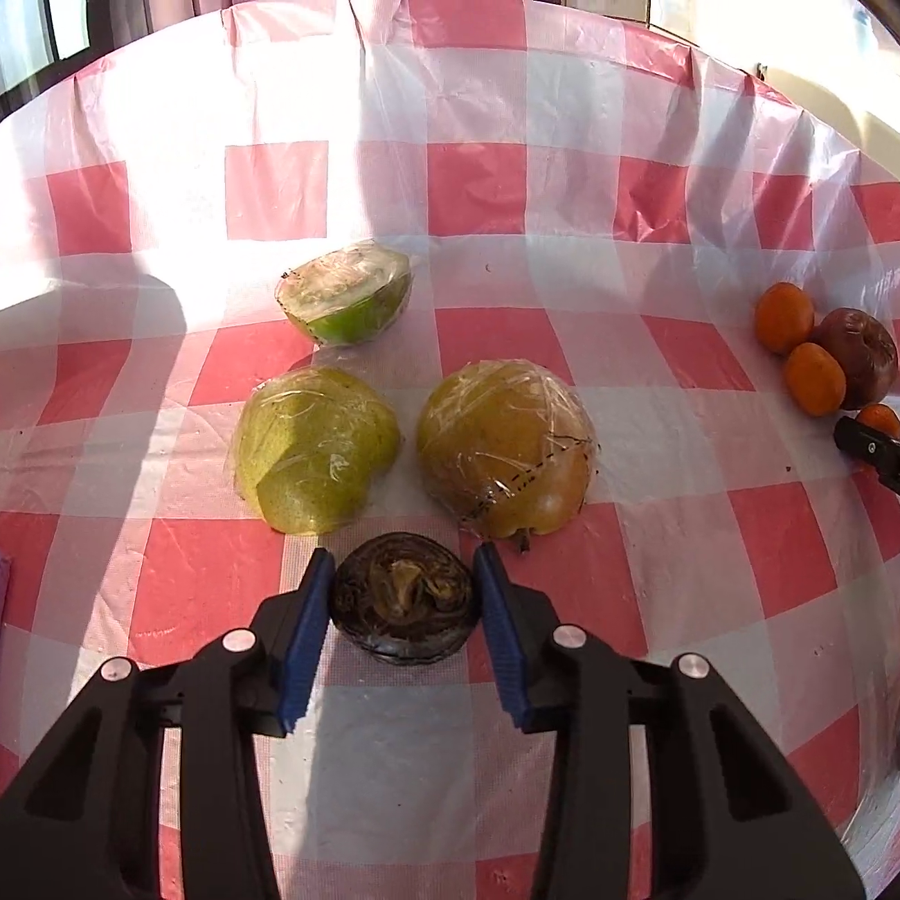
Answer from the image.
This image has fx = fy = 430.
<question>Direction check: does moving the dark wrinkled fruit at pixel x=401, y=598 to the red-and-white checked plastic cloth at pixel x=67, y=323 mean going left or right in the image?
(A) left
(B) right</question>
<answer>A</answer>
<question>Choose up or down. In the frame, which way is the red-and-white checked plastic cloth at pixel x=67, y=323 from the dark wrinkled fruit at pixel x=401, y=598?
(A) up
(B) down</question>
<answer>A</answer>
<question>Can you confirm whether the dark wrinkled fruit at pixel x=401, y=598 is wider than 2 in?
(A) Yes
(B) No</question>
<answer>B</answer>
